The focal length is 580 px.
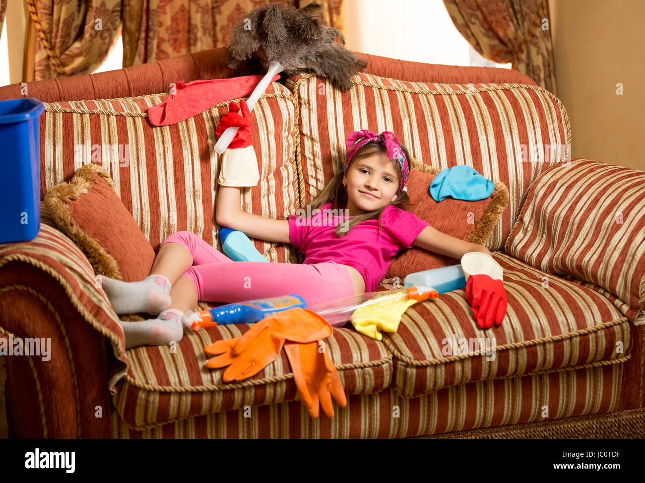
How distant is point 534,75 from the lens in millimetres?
2852

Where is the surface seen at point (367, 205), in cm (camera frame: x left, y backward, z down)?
(-14, -179, -11)

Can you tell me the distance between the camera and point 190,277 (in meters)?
1.59

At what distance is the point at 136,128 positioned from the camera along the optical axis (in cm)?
175

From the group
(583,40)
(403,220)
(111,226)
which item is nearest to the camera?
(111,226)

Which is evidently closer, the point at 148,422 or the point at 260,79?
the point at 148,422

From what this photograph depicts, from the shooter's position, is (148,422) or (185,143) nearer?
(148,422)

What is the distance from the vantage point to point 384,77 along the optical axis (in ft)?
6.96

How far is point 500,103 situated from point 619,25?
0.82 meters

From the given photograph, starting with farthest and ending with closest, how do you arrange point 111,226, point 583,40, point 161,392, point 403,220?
point 583,40 → point 403,220 → point 111,226 → point 161,392

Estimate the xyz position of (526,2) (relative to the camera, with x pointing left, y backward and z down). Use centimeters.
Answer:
(-100, -285, -118)

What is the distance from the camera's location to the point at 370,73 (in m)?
2.13

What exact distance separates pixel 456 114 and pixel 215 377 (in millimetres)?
1291

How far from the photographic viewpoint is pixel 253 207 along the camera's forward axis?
6.02ft

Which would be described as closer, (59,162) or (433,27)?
(59,162)

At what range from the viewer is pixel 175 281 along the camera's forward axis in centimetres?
156

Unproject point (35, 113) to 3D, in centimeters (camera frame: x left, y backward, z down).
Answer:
(57, -115, -25)

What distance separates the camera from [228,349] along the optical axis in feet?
4.15

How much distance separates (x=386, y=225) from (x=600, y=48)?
1538 millimetres

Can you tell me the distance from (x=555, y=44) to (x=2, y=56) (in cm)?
272

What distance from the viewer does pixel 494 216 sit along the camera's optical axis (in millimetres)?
1783

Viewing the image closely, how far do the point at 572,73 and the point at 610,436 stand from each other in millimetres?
1848

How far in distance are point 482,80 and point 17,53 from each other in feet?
7.04
